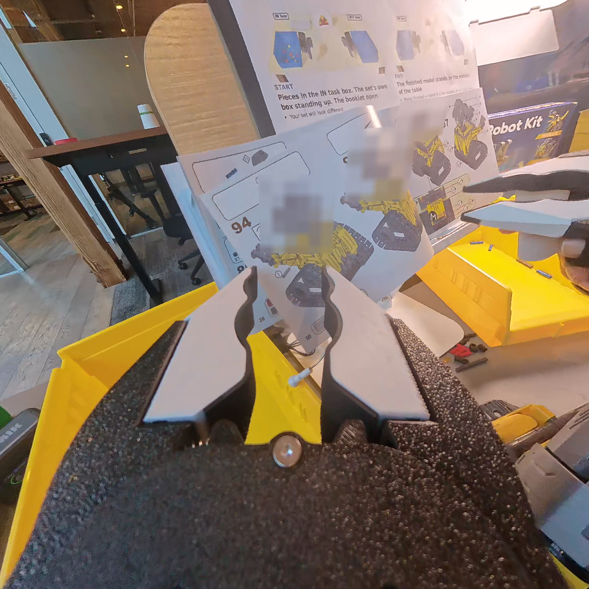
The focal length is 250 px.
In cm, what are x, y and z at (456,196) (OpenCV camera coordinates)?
(17.4, -10.5, 26.6)

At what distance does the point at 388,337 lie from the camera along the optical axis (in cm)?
8.7

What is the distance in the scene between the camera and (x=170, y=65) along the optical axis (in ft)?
0.512

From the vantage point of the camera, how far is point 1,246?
268.0 cm

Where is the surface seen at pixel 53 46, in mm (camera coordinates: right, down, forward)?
(-2211, -2276, 2268)

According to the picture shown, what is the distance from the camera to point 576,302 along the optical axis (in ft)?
1.198

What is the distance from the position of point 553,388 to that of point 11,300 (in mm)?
3538

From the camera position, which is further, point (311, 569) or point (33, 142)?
point (33, 142)

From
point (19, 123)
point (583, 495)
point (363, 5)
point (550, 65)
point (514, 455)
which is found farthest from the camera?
point (19, 123)

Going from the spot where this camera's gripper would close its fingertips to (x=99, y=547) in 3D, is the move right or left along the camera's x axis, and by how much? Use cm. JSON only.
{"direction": "left", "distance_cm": 3.1}

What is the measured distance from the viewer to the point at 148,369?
7.4 centimetres

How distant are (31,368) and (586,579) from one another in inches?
86.70

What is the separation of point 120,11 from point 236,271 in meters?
3.869

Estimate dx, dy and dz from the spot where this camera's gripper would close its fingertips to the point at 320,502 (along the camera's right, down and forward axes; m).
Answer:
(0.005, 0.052, -0.108)

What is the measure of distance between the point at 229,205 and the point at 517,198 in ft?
0.830

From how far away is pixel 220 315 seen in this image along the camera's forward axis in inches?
3.79

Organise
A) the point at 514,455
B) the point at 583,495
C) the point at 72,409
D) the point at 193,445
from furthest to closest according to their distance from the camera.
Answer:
the point at 72,409 > the point at 514,455 > the point at 583,495 > the point at 193,445

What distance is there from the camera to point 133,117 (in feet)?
8.893

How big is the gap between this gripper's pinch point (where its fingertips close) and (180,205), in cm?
8.5

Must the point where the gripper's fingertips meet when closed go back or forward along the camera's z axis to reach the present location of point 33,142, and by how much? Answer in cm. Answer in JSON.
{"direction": "forward", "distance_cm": 146.4}

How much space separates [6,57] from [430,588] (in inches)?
154.37

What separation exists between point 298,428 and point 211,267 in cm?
20.3

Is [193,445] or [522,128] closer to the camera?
[193,445]

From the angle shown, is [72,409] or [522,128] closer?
[72,409]

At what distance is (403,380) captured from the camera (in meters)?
0.072

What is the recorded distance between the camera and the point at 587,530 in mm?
88

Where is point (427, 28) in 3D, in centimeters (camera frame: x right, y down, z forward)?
(13.4, -26.8, 24.9)
